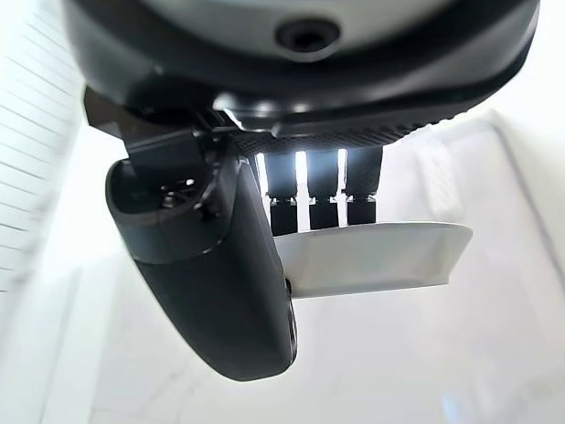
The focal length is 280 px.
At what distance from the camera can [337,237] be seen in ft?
0.380

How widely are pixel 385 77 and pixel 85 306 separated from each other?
1.204m

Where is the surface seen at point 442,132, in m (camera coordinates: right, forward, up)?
(0.419, 0.728, 0.206)

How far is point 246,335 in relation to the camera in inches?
2.74

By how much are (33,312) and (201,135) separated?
4.303ft

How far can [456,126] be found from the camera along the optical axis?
0.714m

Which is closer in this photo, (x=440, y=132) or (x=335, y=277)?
(x=335, y=277)

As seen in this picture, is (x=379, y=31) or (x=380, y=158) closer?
(x=379, y=31)

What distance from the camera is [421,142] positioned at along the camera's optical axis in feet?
2.477

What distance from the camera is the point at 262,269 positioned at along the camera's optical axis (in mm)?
65

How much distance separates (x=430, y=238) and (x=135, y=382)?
1.030 m

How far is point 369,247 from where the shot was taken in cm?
11.9

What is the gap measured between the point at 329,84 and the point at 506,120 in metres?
0.746

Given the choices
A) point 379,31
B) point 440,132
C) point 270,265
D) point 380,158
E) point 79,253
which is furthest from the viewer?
point 79,253

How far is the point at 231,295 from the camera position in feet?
0.205

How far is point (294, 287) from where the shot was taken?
11.6 centimetres

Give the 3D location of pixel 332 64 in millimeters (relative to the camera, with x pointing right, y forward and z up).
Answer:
(8, 47, 24)

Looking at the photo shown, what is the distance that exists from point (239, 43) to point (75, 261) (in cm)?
123.9

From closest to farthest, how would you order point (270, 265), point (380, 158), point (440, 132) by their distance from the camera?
point (270, 265), point (380, 158), point (440, 132)

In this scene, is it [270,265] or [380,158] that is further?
[380,158]

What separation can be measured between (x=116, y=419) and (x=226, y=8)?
45.18 inches

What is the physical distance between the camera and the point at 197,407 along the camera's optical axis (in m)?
0.714

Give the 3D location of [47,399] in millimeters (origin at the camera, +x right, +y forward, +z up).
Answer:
(-767, 868, -613)
